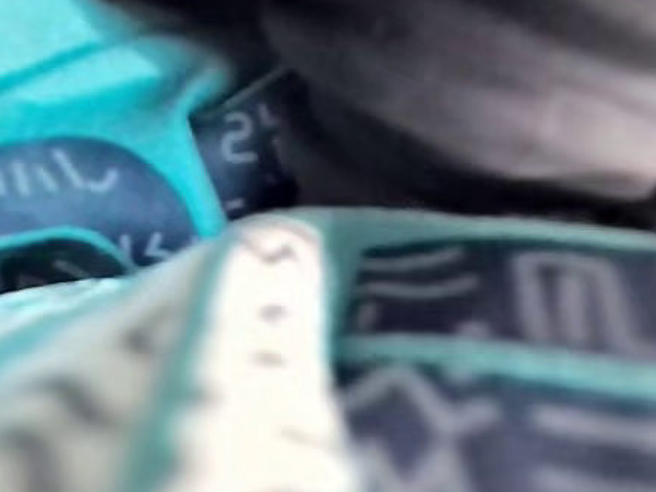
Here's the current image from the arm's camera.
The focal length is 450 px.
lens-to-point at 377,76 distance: 0.067m
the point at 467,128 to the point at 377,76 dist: 0.015m
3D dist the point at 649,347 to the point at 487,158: 0.037m
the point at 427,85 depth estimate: 0.066m
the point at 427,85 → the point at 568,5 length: 0.024m
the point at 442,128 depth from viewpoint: 0.067m
